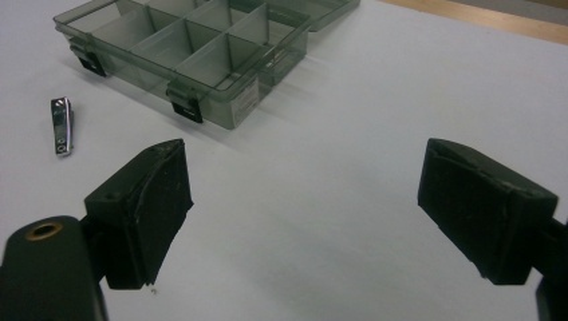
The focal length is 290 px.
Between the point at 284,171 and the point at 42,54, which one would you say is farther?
the point at 42,54

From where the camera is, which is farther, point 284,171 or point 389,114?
point 389,114

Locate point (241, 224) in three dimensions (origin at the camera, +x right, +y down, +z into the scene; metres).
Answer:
(-0.026, 0.040, 0.183)

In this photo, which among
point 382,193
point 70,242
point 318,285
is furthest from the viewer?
point 382,193

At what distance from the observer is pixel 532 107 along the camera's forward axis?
0.25 meters

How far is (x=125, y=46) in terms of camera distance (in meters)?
0.27

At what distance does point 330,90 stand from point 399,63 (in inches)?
3.31

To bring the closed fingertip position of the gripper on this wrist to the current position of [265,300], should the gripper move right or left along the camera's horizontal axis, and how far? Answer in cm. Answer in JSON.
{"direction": "left", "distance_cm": 1.8}

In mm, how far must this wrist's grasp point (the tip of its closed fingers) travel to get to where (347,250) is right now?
82

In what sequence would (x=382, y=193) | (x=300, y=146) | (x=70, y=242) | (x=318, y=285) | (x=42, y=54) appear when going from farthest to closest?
1. (x=42, y=54)
2. (x=300, y=146)
3. (x=382, y=193)
4. (x=318, y=285)
5. (x=70, y=242)

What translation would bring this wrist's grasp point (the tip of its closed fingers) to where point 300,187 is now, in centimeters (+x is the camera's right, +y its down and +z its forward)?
(0.3, 1.2, 8.6)

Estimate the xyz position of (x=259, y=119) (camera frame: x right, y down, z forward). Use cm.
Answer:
(-2.0, -3.3, 23.9)

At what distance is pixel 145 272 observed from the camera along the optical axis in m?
0.07

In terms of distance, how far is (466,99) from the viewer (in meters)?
0.25

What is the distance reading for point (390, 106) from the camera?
0.818 feet

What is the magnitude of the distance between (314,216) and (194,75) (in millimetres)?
145

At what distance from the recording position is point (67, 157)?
215 millimetres

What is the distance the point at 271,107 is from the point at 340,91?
6.5 cm

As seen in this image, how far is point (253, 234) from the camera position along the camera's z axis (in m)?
0.18

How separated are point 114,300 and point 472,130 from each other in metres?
0.27

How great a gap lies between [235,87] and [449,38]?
0.839ft

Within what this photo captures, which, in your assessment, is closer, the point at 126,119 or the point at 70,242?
the point at 70,242

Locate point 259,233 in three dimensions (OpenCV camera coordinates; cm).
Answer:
(-1.5, 4.5, 17.9)

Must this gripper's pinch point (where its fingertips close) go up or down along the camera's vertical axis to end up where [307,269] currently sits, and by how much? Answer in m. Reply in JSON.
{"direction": "down", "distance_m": 0.056}

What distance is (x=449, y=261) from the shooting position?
16.8cm

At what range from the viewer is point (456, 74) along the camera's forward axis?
277 millimetres

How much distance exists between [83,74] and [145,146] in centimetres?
12.5
